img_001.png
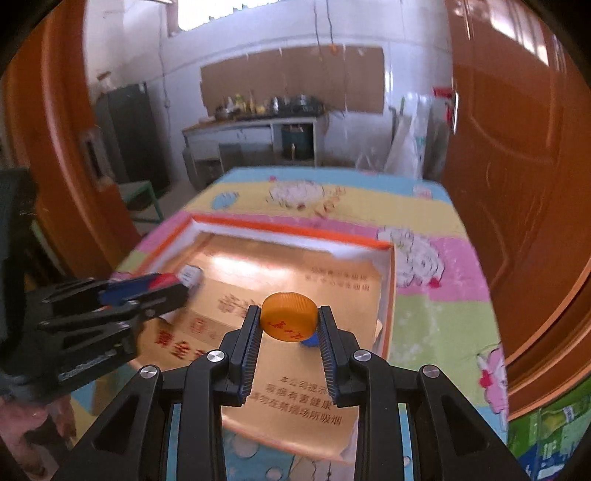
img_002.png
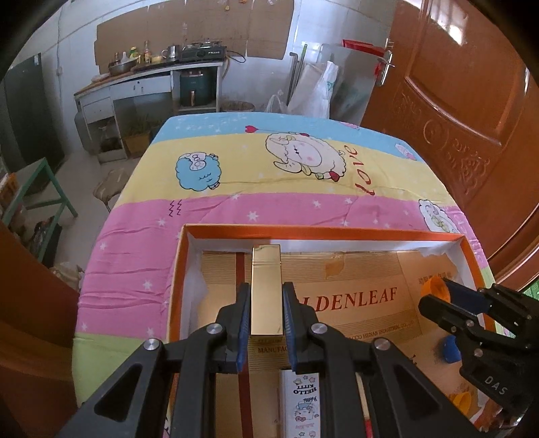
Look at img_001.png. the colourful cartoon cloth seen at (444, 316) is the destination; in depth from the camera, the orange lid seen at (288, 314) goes farther
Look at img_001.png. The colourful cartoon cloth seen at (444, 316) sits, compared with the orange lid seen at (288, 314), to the right in the photo.
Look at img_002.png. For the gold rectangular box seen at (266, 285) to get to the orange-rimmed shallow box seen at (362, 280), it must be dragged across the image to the right.
